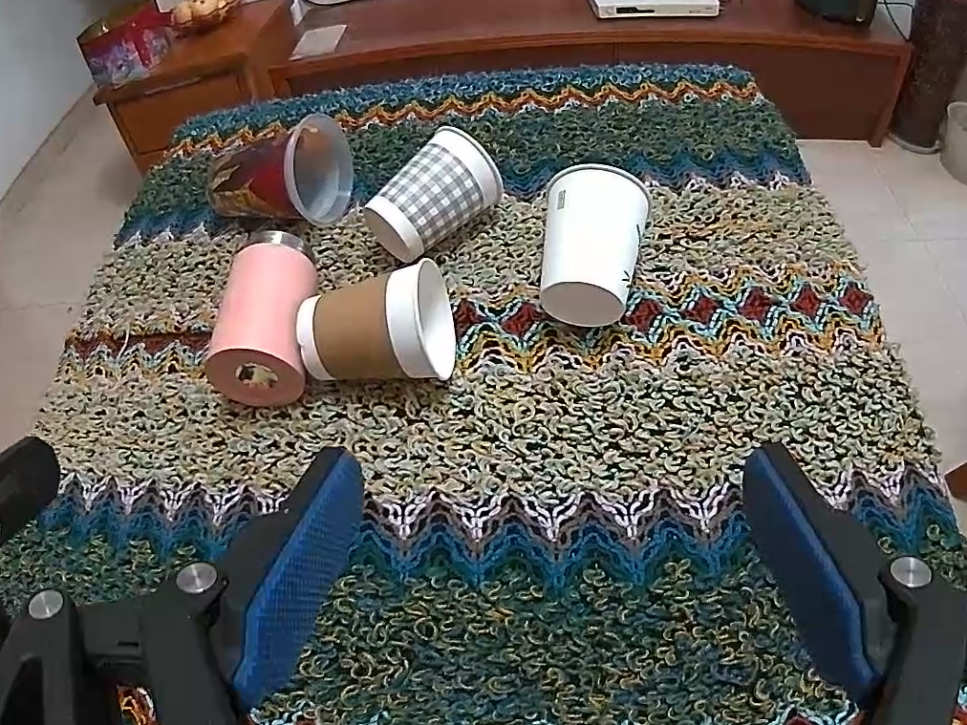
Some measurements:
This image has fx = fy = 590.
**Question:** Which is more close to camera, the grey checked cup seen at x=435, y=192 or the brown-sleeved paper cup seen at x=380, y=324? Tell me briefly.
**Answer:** Closer: the brown-sleeved paper cup

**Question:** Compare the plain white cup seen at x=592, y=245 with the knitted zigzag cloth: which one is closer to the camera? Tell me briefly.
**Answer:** Pretty sure it's the knitted zigzag cloth.

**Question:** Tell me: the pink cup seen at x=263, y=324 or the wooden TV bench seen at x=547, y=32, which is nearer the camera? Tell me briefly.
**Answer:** Looks like the pink cup.

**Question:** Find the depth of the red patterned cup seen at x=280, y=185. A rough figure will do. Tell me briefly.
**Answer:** Around 405 mm.

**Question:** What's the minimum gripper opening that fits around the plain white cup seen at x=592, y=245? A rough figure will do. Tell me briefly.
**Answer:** Best guess: 58 mm.

